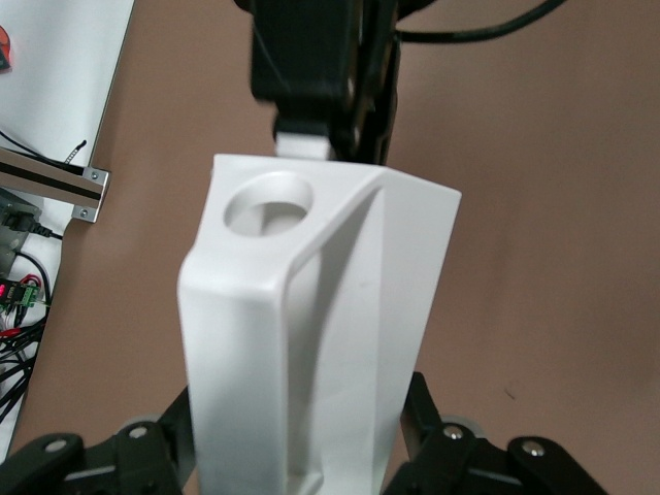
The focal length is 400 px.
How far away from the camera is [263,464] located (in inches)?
3.93

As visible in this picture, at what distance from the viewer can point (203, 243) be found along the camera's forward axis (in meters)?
0.087

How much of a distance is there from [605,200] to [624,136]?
0.093m

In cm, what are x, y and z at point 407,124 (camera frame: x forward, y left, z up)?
(57.1, -10.7, 18.3)

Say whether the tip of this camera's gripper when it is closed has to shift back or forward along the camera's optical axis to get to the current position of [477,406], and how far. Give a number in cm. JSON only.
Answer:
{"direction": "forward", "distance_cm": 38.0}

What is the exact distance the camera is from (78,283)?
1.955ft

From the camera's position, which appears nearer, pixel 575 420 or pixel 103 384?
pixel 575 420

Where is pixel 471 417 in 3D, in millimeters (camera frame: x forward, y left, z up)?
(544, -190, -226)

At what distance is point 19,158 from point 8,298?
10.23 inches

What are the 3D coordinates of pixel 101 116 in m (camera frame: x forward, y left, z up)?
(0.608, 0.355, 0.208)

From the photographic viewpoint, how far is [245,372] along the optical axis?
88 mm

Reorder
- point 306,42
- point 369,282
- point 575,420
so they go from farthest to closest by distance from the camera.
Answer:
point 575,420 → point 306,42 → point 369,282

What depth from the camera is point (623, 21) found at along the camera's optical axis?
555 mm

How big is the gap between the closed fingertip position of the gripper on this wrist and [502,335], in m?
0.456

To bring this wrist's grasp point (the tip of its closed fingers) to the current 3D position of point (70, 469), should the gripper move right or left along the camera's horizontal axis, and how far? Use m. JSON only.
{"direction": "left", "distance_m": 0.056}

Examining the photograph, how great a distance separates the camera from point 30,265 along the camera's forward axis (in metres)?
0.608

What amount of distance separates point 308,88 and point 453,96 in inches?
19.49

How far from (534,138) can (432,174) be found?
0.150m

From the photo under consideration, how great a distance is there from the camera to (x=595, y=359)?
53.5 centimetres

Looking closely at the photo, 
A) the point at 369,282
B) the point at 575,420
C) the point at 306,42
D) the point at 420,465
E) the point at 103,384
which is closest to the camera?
the point at 420,465

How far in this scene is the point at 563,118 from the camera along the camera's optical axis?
0.554m

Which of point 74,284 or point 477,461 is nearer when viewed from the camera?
point 477,461

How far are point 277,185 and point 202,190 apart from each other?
52.2 cm

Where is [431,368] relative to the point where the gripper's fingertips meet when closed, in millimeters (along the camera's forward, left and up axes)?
(387, -146, -99)

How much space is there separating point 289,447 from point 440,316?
0.461 m

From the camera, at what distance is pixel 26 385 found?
23.52 inches

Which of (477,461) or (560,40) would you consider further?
(560,40)
